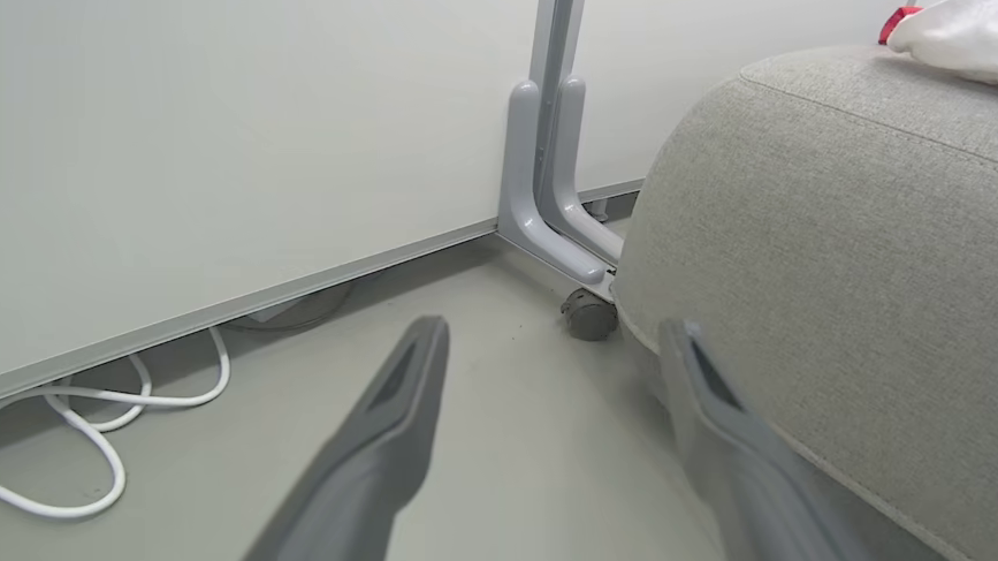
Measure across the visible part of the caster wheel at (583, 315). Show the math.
True size ~ 6.5 cm
Edge pixels: (563, 303), (611, 331)
Size in pixels = sqrt((611 - 563)**2 + (331 - 303)**2) = 56 px
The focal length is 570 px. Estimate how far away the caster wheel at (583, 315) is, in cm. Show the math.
Depth = focal length * true size / size in pixels = 570 * 6.5 / 56 = 66.2 cm
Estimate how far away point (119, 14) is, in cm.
33.5
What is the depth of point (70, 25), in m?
0.321
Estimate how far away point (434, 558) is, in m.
0.417
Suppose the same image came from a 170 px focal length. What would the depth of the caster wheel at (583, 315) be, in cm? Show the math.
Depth = focal length * true size / size in pixels = 170 * 6.5 / 56 = 19.7 cm
